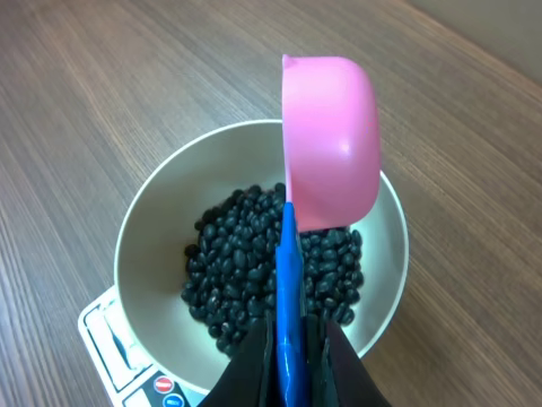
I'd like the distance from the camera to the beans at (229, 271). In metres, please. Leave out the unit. 0.243
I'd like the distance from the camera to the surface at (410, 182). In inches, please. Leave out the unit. 12.7
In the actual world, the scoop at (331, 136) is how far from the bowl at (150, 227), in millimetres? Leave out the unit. 164
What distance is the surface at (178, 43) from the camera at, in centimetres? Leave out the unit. 45.6
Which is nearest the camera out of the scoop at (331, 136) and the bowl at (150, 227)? scoop
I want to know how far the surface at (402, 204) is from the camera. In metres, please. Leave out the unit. 0.314
